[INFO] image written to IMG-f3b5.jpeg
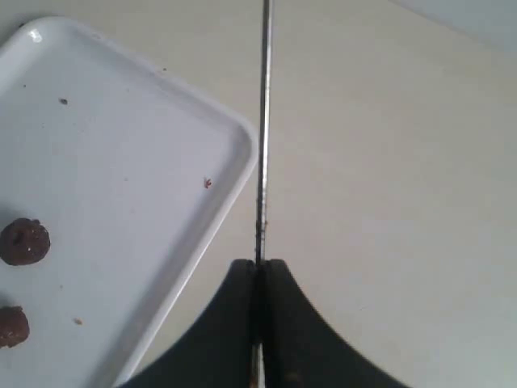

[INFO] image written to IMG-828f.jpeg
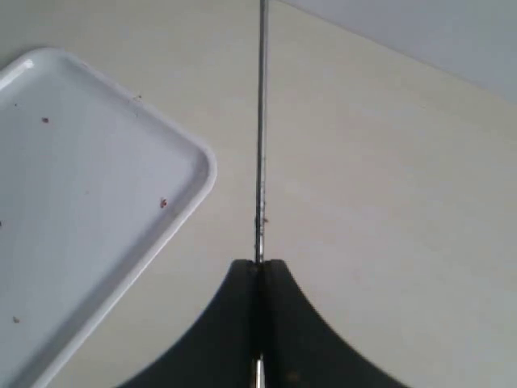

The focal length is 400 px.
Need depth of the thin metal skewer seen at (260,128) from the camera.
12.6 inches
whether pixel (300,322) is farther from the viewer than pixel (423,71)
no
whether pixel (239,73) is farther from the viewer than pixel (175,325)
yes
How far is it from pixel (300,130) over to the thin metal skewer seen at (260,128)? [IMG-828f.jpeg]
1.3 inches
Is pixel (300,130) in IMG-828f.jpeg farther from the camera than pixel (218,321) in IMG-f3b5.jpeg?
yes
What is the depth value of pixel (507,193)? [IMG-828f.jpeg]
12.1 inches
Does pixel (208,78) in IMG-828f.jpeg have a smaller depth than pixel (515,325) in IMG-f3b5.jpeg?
no
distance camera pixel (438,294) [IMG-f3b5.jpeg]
10.9 inches
